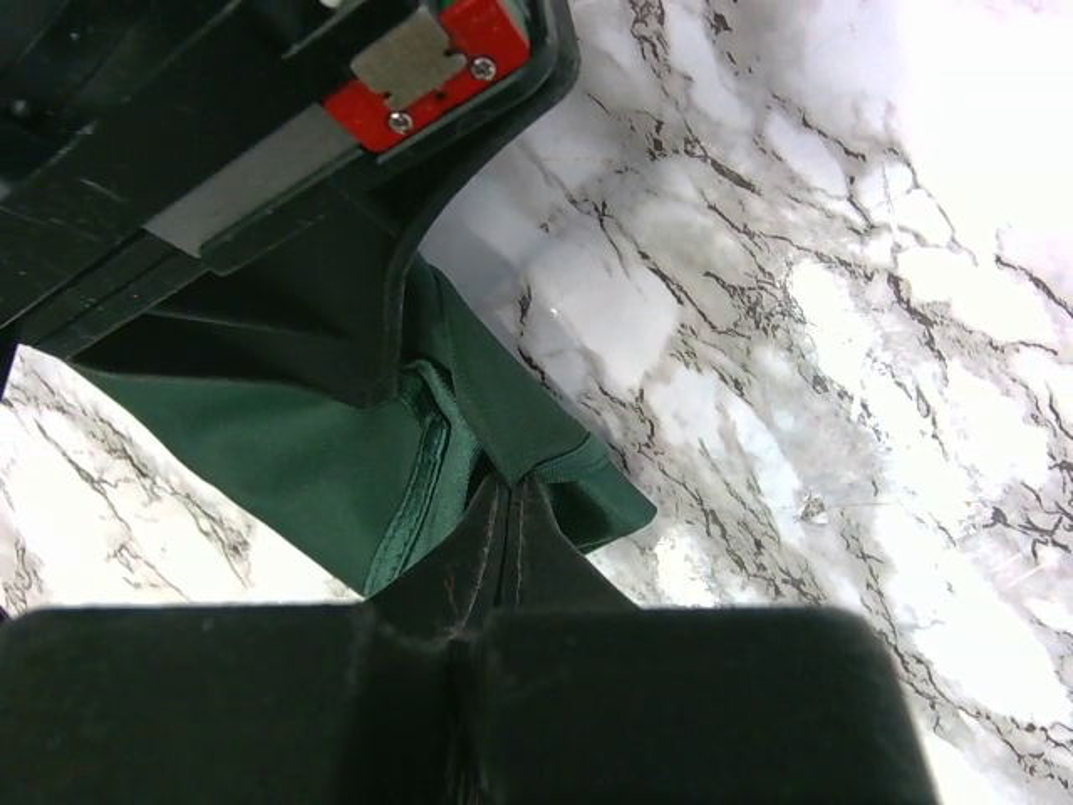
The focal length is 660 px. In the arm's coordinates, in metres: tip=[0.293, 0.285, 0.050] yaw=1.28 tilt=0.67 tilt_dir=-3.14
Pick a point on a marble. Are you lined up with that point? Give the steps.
Marble: pixel (777, 252)
Going straight down, the gripper lands at: (546, 448)
Error right in the picture ≈ 0.056 m
Error up in the picture ≈ 0.052 m
Picture right, in the arm's axes = (cos(yaw), sin(yaw)) = (cos(1.28), sin(1.28)) = (0.287, 0.958)
Picture up, in the arm's axes = (-sin(yaw), cos(yaw)) = (-0.958, 0.287)
Move = error right · picture right + error up · picture up = 0.056 · (0.287, 0.958) + 0.052 · (-0.958, 0.287) = (-0.034, 0.069) m
New position = tip + move = (0.293, 0.285) + (-0.034, 0.069) = (0.259, 0.354) m
Length of the move = √((-0.034)² + 0.069²) = 0.077 m
Lined up (within 0.02 m)? 0.077 ≥ 0.02, so no
